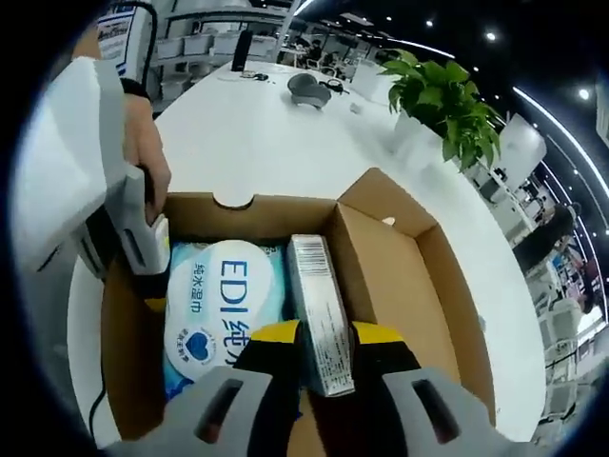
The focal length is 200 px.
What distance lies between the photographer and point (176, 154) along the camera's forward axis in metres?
0.235

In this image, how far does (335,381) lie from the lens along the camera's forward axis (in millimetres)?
95

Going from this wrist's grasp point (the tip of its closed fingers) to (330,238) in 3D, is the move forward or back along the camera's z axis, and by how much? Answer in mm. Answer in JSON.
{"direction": "forward", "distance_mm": 21}

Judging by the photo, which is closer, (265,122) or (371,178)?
(371,178)

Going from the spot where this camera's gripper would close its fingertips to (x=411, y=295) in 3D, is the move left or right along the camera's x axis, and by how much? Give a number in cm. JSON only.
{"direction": "right", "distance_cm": 6.4}

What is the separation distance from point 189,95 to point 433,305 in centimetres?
68.4

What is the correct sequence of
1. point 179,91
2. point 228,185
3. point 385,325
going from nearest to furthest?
1. point 385,325
2. point 228,185
3. point 179,91

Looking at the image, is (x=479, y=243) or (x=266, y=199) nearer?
(x=266, y=199)

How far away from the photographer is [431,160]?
1.545 feet

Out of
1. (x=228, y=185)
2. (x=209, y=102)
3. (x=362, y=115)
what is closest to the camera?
(x=228, y=185)

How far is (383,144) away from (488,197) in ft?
12.738

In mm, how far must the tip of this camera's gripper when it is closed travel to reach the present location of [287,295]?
36

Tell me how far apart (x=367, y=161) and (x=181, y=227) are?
15.06 inches

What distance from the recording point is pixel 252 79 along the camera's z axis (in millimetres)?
570

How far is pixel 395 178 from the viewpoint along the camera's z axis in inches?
16.06

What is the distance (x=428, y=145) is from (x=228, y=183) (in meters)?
0.453

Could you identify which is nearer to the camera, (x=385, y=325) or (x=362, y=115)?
(x=385, y=325)

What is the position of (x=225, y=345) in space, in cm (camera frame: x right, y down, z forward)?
(-5.3, 6.2, 9.0)

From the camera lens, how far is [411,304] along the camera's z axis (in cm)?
14.1

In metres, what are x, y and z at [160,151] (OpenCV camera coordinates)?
(-0.092, -0.047, 0.082)

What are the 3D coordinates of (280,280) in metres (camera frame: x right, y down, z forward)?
(-0.027, 0.033, 0.135)

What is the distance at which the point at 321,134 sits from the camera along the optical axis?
0.410m

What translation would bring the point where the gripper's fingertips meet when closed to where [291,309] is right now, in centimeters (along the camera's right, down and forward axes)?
(-3.1, -0.2, 0.3)

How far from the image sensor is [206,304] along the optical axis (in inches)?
3.93

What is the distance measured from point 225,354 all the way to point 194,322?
0.085ft

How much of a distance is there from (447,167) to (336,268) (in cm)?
84.0

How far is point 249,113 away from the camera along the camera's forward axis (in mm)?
376
